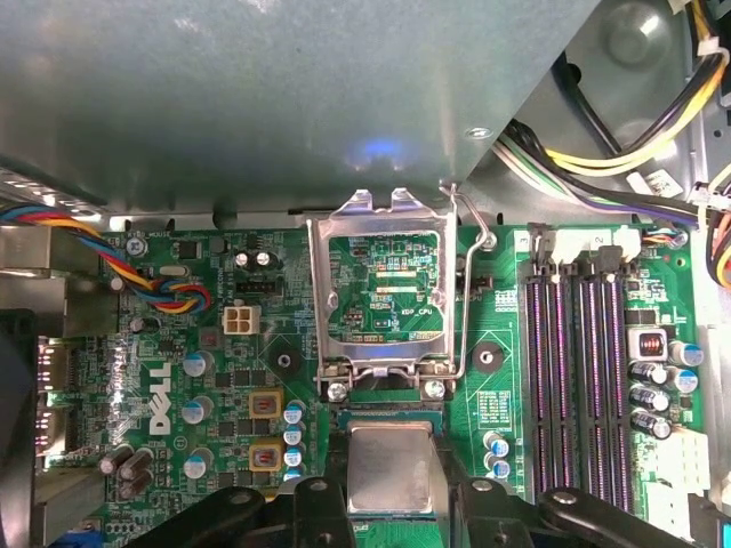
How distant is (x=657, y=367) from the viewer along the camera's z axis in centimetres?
15.6

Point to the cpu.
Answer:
[391,461]

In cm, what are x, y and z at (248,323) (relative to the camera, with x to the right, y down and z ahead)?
(-4.1, 1.4, 16.0)

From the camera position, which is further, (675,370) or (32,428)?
(675,370)

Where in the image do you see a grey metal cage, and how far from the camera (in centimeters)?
[287, 90], 8.3 centimeters

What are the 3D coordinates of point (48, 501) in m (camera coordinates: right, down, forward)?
(-0.093, 0.065, 0.132)

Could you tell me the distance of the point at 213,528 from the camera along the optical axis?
0.091 meters

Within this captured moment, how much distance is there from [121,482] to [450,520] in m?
0.112

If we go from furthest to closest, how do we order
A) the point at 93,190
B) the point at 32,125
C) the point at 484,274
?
1. the point at 484,274
2. the point at 93,190
3. the point at 32,125

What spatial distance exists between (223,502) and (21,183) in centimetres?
11.3

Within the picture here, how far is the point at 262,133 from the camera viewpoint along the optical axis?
0.334ft

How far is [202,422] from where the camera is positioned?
0.541ft

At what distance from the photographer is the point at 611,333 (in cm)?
16.3

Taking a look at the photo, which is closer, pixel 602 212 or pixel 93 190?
pixel 93 190

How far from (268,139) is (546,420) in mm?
133

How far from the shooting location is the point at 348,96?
0.281 ft

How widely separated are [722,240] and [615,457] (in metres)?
0.082

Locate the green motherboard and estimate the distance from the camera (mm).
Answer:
(504, 387), 167 mm

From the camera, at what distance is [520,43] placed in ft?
0.227

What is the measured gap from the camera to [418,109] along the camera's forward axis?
9.1cm
